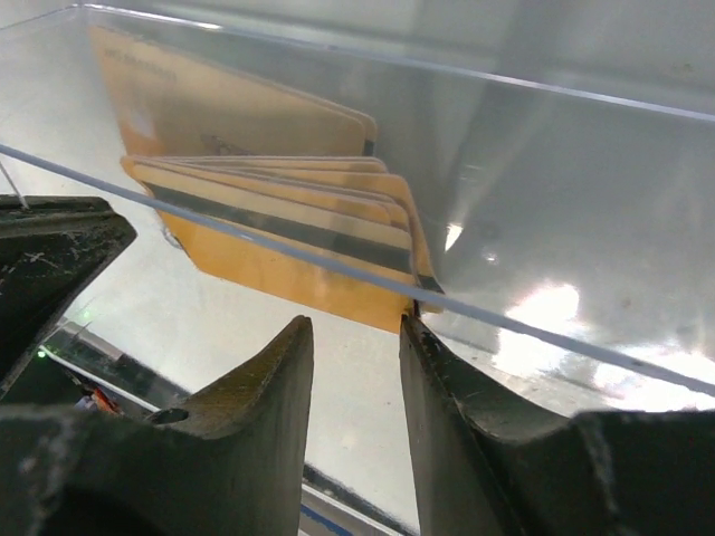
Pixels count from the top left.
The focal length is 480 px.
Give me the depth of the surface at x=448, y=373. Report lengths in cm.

9.6 cm

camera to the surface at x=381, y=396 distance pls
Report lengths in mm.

206 mm

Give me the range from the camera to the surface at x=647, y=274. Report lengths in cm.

11.1 cm

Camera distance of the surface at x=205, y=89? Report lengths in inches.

5.4 in

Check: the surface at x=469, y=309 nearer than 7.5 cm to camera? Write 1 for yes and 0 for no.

0

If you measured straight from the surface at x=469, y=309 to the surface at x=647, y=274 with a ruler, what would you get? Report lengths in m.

0.047 m

